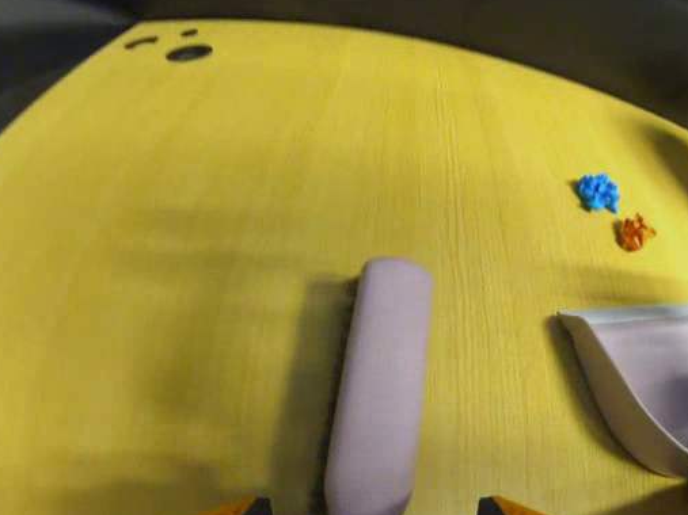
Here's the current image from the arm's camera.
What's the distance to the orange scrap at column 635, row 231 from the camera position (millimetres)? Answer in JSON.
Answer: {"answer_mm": 308}
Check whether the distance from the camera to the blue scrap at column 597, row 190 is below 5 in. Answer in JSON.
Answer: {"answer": false}
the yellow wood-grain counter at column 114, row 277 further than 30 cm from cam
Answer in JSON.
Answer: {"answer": false}
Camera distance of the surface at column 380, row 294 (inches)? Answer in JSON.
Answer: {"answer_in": 7}
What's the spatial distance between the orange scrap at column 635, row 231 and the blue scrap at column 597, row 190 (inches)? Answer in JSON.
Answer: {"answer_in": 2}
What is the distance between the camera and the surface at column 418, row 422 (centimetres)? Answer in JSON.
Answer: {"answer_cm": 16}
